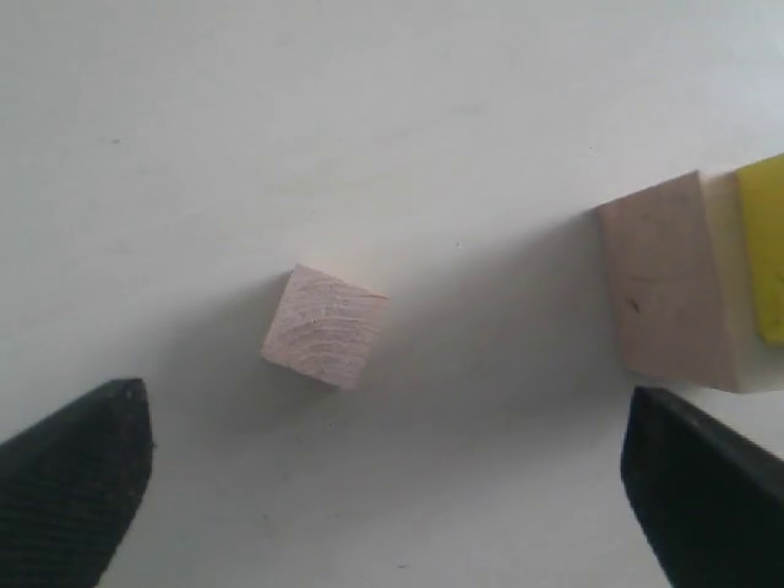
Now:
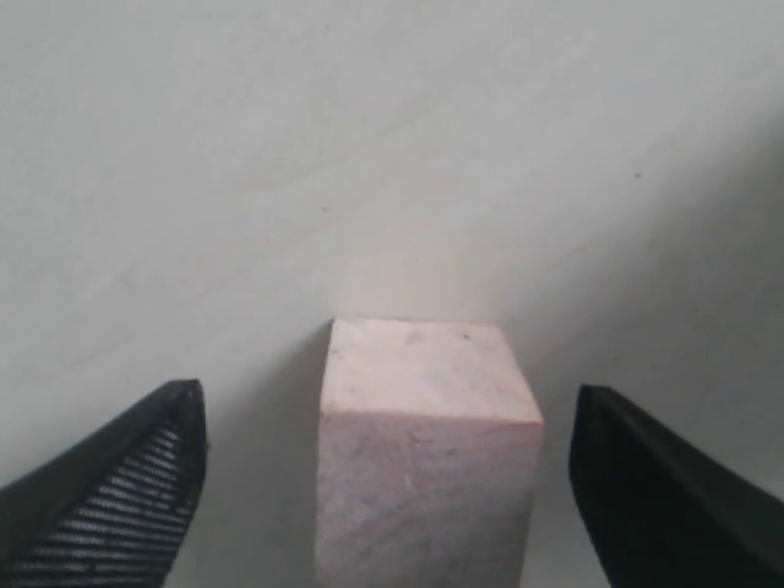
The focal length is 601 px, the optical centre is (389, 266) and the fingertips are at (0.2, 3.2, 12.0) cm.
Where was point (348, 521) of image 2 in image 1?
[288, 323]
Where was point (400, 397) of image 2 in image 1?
[329, 274]
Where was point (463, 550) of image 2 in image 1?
[337, 355]
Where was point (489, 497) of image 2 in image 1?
[356, 330]
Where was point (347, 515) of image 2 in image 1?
[289, 319]
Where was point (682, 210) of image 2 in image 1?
[474, 266]
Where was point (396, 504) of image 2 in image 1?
[314, 320]
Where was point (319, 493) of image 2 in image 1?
[279, 305]
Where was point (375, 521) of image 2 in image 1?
[301, 326]
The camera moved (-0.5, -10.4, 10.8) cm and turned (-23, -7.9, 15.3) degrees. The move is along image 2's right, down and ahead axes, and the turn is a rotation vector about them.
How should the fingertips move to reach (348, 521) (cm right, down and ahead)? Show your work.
In image 1: (288, 323)
Lens distortion: small
Without the rotation = (288, 323) rotated by (23, 7.9, -15.3) degrees = (356, 94)
Parallax in y = 94 − 521 = -427 px
Pixels from centre = 94 − 266 = -172 px
Depth = (focal length × move down − pixels from centre × move ahead) / parallax = (601 × (-10.4) − (-172) × 10.8) / (-427) = (-6250.4 − (-1857.6)) / (-427) = -4392.8 / (-427) = 10.3 cm
Right of the camera = (x − centre x) × depth / focal length = (348 − 389) × 10.3 / 601 = -0.7 cm
Down from the camera = (y − centre y) × depth / focal length = (521 − 266) × 10.3 / 601 = 4.4 cm
From the fingertips = (right, down, depth) − fingertips = (-0.7, 4.4, 10.3) − (0.2, 3.2, 12.0) = (-0.9, 1.2, -1.7) cm
Would closing now pinch that exact spot? yes
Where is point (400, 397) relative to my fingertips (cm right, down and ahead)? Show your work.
In image 1: (329, 274)
Lens distortion: small
Without the rotation = (329, 274) rotated by (23, 7.9, -15.3) degrees = (381, 29)
Parallax in y = 29 − 397 = -368 px
Pixels from centre = 29 − 266 = -237 px
Depth = (focal length × move down − pixels from centre × move ahead) / parallax = (601 × (-10.4) − (-237) × 10.8) / (-368) = (-6250.4 − (-2559.6)) / (-368) = -3690.8 / (-368) = 10.0 cm
Right of the camera = (x − centre x) × depth / focal length = (400 − 389) × 10.0 / 601 = 0.2 cm
Down from the camera = (y − centre y) × depth / focal length = (397 − 266) × 10.0 / 601 = 2.2 cm
From the fingertips = (right, down, depth) − fingertips = (0.2, 2.2, 10.0) − (0.2, 3.2, 12.0) = (0.0, -1.0, -2.0) cm
Would closing now pinch that exact spot? maybe
